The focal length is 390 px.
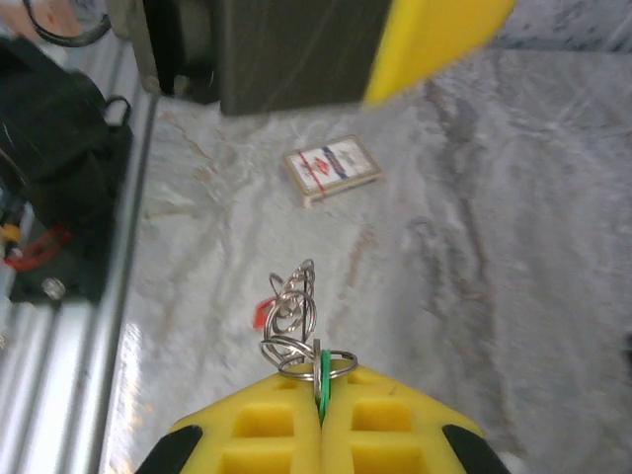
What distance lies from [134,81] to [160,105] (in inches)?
2.12

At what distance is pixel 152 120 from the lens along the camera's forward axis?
1.405 feet

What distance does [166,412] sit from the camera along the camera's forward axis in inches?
11.07

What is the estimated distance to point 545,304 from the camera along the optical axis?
1.181 ft

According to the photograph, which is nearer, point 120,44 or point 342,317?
point 342,317

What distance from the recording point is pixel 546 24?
600mm

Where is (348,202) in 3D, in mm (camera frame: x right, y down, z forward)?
(32, -35, 397)

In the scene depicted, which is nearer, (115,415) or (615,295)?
(115,415)

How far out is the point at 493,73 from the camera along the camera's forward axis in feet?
1.777

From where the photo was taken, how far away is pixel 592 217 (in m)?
0.422

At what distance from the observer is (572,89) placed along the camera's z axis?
54.2cm

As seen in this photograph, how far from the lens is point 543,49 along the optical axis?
58.7cm

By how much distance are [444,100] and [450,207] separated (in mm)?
175

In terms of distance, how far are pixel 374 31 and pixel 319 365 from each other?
0.223 ft

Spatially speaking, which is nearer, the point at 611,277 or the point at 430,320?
the point at 430,320

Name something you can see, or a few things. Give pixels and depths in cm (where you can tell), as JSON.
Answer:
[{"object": "small card pack", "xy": [333, 169], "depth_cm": 39.4}, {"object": "green key", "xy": [326, 377], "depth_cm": 8.1}, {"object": "keyring", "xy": [292, 308]}, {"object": "red key", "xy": [261, 313]}]

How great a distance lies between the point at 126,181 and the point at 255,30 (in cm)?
36.1

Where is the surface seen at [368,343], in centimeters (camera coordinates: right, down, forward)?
(4.3, 8.9, 32.4)
